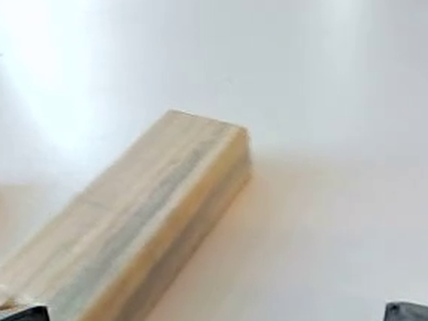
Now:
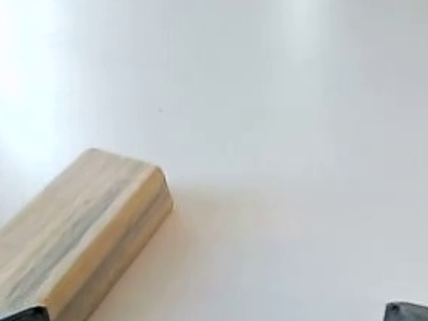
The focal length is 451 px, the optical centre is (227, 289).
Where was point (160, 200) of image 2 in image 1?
[242, 165]
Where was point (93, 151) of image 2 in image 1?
[174, 113]
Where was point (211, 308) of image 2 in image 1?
[305, 272]
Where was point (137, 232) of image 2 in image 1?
[221, 195]
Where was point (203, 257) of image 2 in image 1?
[291, 222]
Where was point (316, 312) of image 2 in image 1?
[424, 278]
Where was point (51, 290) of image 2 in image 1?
[143, 248]
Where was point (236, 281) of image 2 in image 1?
[329, 246]
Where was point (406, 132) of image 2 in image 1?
out of view
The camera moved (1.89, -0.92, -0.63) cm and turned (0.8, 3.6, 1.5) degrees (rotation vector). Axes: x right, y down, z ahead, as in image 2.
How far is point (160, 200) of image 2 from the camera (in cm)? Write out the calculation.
Same point in image 1: (242, 165)
Lens distortion: small
Corrected for the turn = (242, 165) rotated by (-0.8, -3.6, -1.5) degrees = (210, 172)
Disparity in x = 210 - 160 = 50 px
Pixels from centre = 210 - 227 = -17 px
Depth = (focal length * move right - pixels from centre * move ahead) / disparity = (451 * 1.89 - (-17) * (-0.63)) / 50 = (852.39 - 10.71) / 50 = 841.68 / 50 = 16.8 cm
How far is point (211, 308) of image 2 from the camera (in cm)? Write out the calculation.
Same point in image 1: (305, 272)
Lens distortion: small
Corrected for the turn = (305, 272) rotated by (-0.8, -3.6, -1.5) degrees = (276, 277)
Disparity in x = 276 - 211 = 65 px
Pixels from centre = 276 - 227 = 49 px
Depth = (focal length * move right - pixels from centre * move ahead) / disparity = (451 * 1.89 - 49 * (-0.63)) / 65 = (852.39 - (-30.87)) / 65 = 883.26 / 65 = 13.6 cm
